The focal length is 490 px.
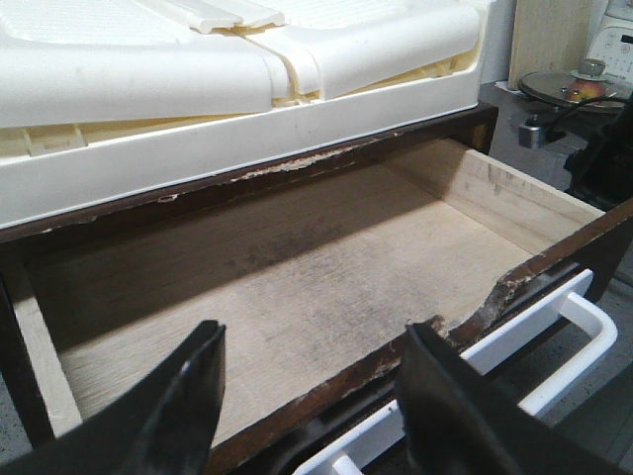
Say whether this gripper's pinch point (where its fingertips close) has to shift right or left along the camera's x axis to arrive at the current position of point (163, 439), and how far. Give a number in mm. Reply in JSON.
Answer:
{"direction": "left", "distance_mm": 21}

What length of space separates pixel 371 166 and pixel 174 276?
8.51 inches

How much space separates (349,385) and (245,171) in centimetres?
12.8

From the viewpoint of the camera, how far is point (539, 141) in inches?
20.14

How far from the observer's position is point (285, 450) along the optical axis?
16.1 cm

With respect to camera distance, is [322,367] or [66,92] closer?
[66,92]

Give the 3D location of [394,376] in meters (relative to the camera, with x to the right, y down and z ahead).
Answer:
(0.029, 0.060, 0.186)

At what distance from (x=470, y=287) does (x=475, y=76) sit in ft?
0.481

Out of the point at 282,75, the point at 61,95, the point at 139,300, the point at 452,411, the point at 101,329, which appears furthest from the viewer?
the point at 139,300

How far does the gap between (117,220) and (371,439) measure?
0.142m

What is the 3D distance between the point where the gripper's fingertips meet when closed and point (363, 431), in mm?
79

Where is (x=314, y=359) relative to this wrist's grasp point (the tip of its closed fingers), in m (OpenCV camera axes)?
(-0.001, 0.046, 0.157)

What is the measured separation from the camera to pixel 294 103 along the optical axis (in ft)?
0.888

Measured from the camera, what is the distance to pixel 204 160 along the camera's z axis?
0.799 ft

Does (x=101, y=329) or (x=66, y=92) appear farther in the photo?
(x=101, y=329)

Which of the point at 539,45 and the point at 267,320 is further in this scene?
the point at 539,45

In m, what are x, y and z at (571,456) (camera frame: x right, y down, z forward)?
(0.034, 0.032, 0.066)

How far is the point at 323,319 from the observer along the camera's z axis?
0.298 meters

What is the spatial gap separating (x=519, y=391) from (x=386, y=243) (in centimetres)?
17.2

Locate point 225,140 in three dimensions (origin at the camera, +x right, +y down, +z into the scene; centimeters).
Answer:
(-4.6, -3.9, 24.6)

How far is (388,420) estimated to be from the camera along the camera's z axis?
188 millimetres

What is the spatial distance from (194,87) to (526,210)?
24.6 cm

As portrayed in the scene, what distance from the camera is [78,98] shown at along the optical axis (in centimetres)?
19.8

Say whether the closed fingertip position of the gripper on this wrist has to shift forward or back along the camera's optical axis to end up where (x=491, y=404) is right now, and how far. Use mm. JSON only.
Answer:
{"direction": "back", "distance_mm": 37}

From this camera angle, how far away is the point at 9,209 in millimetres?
199

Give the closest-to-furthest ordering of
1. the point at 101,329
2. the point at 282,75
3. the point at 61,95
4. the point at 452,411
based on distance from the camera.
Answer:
the point at 452,411
the point at 61,95
the point at 282,75
the point at 101,329

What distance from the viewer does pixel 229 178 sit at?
249mm
